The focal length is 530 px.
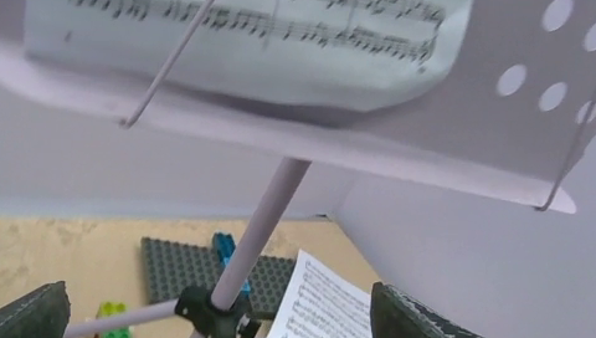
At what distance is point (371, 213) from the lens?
3.686 ft

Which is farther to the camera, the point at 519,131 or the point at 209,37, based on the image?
the point at 519,131

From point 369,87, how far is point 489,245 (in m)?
0.725

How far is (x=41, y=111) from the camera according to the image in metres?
0.706

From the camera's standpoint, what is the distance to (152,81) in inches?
8.58

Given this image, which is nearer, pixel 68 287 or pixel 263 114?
pixel 263 114

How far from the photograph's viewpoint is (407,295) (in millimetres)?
1036

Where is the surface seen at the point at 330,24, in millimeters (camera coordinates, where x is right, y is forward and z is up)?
(14, 250, 66)

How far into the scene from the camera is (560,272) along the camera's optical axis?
0.832m

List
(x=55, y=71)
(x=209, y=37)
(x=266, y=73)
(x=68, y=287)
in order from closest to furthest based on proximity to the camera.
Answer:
(x=55, y=71) < (x=209, y=37) < (x=266, y=73) < (x=68, y=287)

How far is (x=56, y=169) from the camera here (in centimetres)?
76.7

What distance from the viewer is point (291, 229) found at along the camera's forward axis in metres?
1.058

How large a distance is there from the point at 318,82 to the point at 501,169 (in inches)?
7.18

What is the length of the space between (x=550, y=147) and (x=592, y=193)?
491 mm

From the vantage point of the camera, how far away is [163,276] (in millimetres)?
752

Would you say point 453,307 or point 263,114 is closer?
point 263,114

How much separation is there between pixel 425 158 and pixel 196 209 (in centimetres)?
68.6

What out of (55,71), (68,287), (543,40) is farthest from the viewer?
(68,287)

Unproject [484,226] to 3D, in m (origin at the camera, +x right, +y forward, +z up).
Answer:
(0.314, 0.932, -0.099)

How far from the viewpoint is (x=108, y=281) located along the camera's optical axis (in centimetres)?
72.3

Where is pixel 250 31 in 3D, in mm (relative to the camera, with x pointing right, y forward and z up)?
(-21, 232, 58)

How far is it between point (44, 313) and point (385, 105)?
0.218m

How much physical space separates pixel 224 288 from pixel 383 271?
704 millimetres
